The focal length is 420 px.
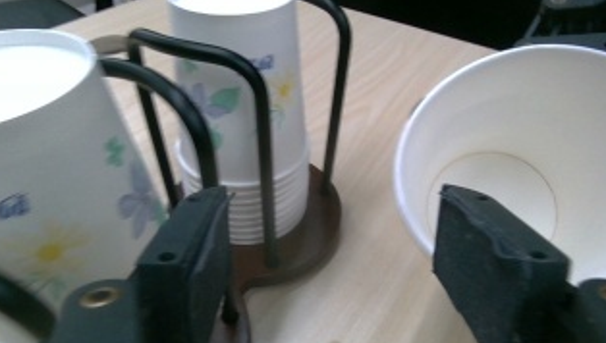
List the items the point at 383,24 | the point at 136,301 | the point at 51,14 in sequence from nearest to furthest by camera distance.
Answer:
the point at 136,301 → the point at 383,24 → the point at 51,14

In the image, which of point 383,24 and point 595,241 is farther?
point 383,24

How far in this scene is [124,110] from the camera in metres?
0.351

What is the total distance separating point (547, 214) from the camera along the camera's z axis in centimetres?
15.6

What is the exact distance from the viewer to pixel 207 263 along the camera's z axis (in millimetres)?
82

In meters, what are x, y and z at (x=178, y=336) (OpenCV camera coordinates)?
(-0.023, 0.030, 0.074)

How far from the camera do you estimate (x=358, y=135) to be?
0.338m

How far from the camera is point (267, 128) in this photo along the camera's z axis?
0.167 m

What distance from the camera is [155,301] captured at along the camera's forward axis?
2.85 inches

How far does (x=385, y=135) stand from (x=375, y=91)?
0.224 ft

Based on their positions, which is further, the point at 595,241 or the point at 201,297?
the point at 595,241

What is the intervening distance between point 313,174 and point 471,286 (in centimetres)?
20.4

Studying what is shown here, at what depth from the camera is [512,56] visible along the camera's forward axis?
128mm

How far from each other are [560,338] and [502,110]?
98 mm

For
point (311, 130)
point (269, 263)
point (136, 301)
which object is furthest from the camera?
point (311, 130)

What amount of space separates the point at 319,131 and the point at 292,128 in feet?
0.456

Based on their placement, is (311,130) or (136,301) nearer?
(136,301)

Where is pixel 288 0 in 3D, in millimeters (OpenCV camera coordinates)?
(-6, -69, 173)

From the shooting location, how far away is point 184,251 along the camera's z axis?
7.5 centimetres

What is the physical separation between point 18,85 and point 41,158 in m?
0.020

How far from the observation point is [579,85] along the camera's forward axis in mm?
128

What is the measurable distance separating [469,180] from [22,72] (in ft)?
0.500

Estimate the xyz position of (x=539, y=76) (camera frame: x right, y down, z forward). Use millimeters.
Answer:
(73, -29, 131)
